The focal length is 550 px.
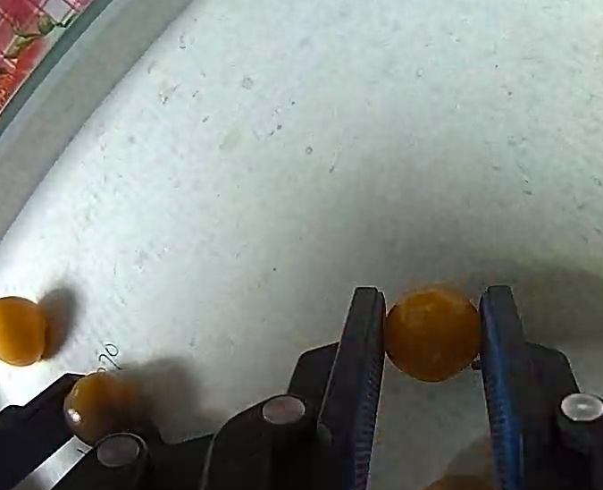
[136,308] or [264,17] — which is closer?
[136,308]

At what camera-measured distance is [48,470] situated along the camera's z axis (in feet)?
0.536

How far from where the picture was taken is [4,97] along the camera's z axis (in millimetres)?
221

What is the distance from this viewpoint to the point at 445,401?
125mm

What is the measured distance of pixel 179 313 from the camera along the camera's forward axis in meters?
0.159

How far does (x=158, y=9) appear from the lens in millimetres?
196

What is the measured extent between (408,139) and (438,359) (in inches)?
2.53

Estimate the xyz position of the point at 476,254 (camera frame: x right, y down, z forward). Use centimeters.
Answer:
(4.3, 0.3, 13.2)

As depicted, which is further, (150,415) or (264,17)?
(264,17)

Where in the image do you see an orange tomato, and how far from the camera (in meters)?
(431, 333), 0.113 meters

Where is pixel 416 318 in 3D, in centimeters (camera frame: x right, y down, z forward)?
(2.4, 1.6, 11.5)

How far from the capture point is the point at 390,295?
5.41 inches

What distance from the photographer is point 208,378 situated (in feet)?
0.489

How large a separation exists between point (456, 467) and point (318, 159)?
3.59 inches

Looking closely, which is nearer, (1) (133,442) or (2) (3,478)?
(1) (133,442)

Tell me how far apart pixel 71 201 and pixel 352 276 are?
113mm

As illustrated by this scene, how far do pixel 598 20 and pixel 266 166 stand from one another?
0.110 m

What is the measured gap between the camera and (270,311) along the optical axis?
0.486 ft
